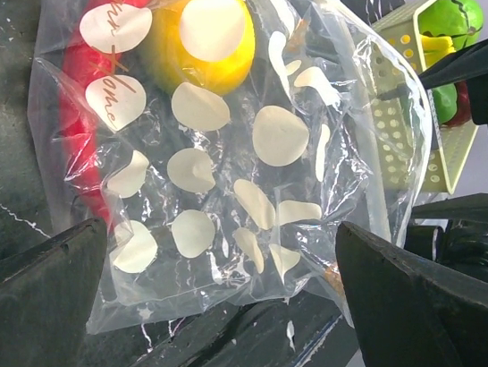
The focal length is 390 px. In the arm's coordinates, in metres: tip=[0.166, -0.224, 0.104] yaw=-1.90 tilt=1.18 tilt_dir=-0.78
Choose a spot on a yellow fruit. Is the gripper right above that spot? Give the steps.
Yellow fruit: at (202, 27)
Where the gripper would land: (124, 228)
Gap right in the picture ~ -0.002 m
Gap up in the picture ~ 0.085 m
Picture right, in the arm's axes = (cos(yaw), sin(yaw)) = (cos(-1.90), sin(-1.90)) = (-0.323, -0.946)
Picture up, in the arm's axes = (-sin(yaw), cos(yaw)) = (0.946, -0.323)
Move = gap right * picture right + gap up * picture up = -0.002 * (-0.323, -0.946) + 0.085 * (0.946, -0.323) = (0.081, -0.026) m
Goal = tip + move = (0.166, -0.224) + (0.081, -0.026) = (0.247, -0.250) m
Distance to move = sqrt(0.081**2 + (-0.026)**2) = 0.085 m
Lined up (within 0.02 m)? 0.085 >= 0.02, so no
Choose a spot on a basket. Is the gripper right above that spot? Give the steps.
Basket: at (397, 28)
Where the gripper would land: (124, 228)
Gap right in the picture ~ 0.281 m
Gap up in the picture ~ 0.202 m
Picture right, in the arm's axes = (cos(yaw), sin(yaw)) = (cos(-1.90), sin(-1.90)) = (-0.323, -0.946)
Picture up, in the arm's axes = (-sin(yaw), cos(yaw)) = (0.946, -0.323)
Move = gap right * picture right + gap up * picture up = 0.281 * (-0.323, -0.946) + 0.202 * (0.946, -0.323) = (0.100, -0.331) m
Goal = tip + move = (0.166, -0.224) + (0.100, -0.331) = (0.266, -0.555) m
Distance to move = sqrt(0.100**2 + (-0.331)**2) = 0.346 m
Lined up (within 0.02 m)? 0.346 >= 0.02, so no
